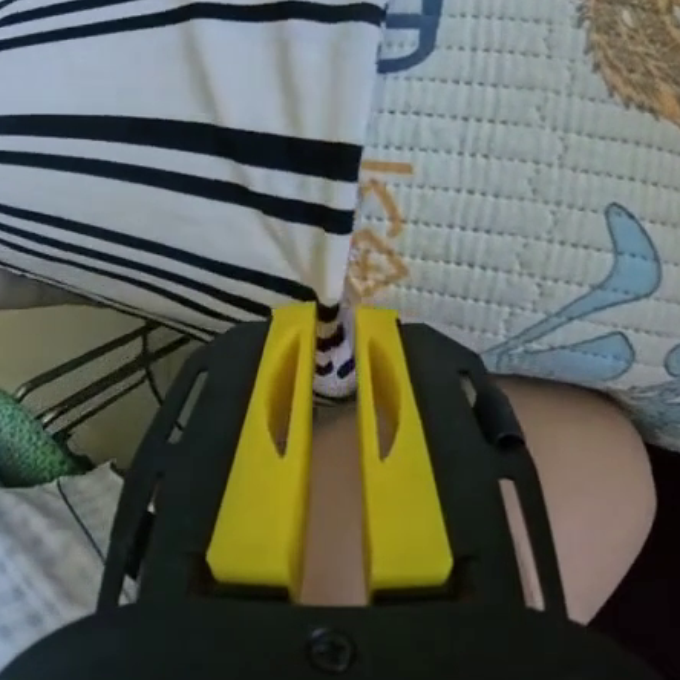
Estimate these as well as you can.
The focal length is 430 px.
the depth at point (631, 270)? I'd estimate 5.1 in.
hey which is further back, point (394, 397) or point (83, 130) Point (83, 130) is the farther one.
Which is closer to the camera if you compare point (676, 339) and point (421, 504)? That's point (421, 504).
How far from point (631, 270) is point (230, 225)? Approximately 6.1 in.
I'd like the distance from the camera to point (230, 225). Point (230, 225) sits about 6.6 in away.
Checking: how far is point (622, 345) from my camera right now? It's about 5.5 in away.
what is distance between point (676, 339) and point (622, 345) My estimate is 0.9 in.
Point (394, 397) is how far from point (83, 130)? They're about 8.0 in apart.
